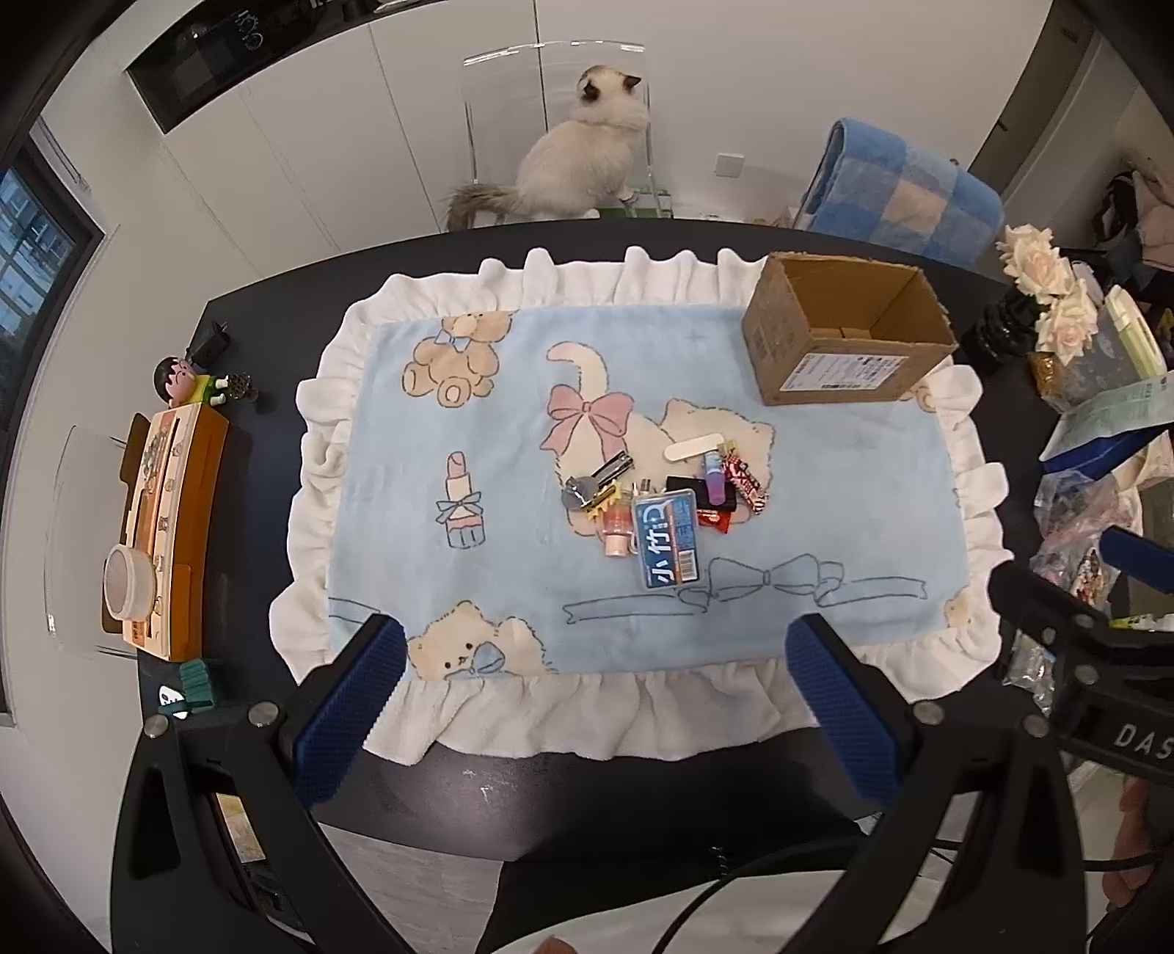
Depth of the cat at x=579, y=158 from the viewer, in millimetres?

796 mm

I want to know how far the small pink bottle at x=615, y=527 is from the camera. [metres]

0.407 m

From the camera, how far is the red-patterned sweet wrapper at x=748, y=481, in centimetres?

41.8 cm

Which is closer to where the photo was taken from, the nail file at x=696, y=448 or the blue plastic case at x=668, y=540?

The blue plastic case

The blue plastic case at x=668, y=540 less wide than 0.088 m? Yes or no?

Yes

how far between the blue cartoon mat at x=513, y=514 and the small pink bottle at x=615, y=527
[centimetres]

10.1 cm

